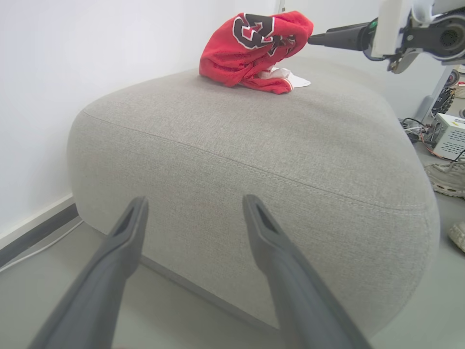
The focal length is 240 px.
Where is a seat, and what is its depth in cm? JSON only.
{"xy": [257, 145], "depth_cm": 28.8}
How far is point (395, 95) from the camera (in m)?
1.177
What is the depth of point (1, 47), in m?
0.374
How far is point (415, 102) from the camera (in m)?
1.147
